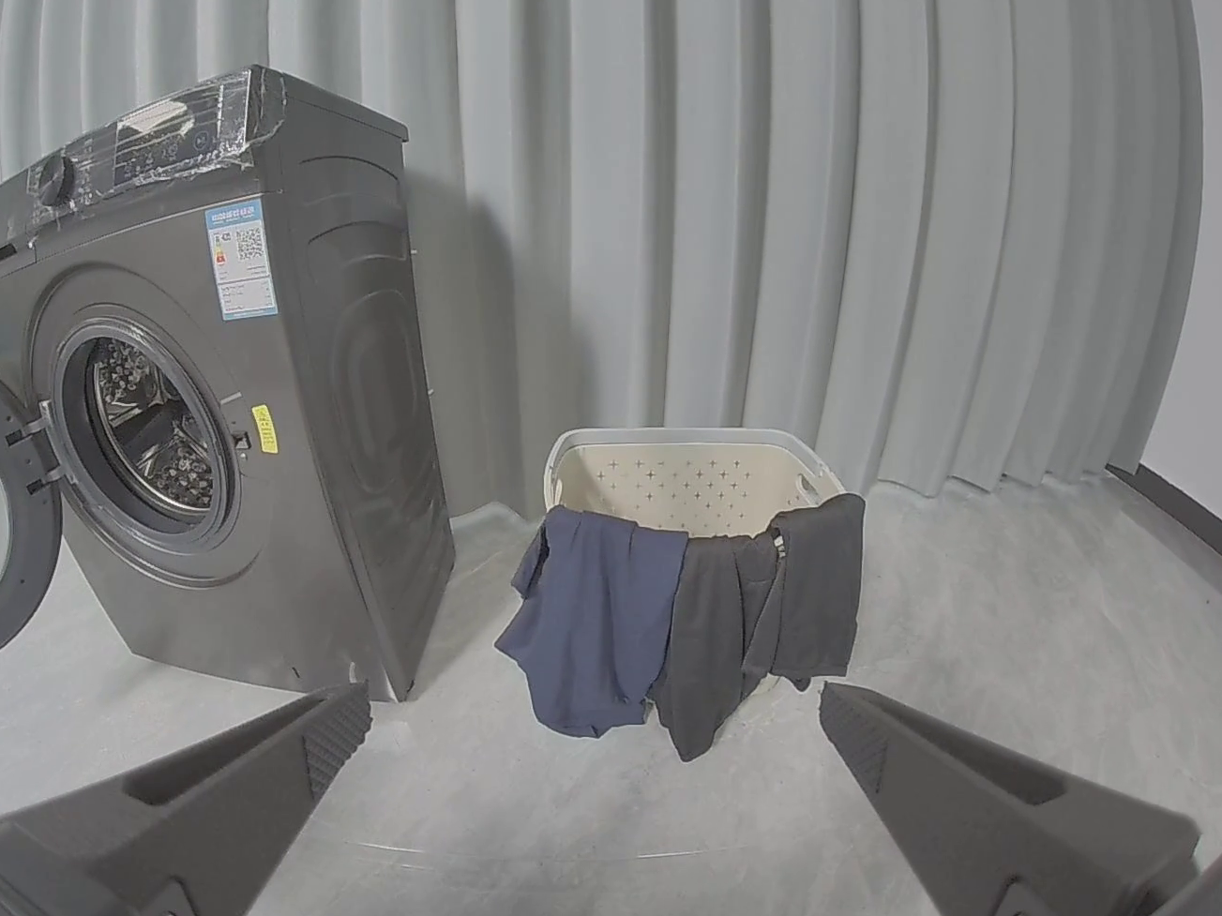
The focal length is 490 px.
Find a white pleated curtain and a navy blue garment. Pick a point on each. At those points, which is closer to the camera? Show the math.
White pleated curtain: pixel (733, 101), depth ≈ 75.4 cm
Navy blue garment: pixel (590, 614), depth ≈ 54.9 cm
Comparison: 54.9 < 75.4
Closer to the camera: navy blue garment
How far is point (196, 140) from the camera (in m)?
0.330
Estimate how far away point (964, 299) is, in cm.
93.9
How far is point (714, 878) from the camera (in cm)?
45.1
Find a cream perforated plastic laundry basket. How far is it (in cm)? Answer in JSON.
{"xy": [695, 476], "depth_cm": 78.4}
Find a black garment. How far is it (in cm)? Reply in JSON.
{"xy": [771, 608], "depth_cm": 54.5}
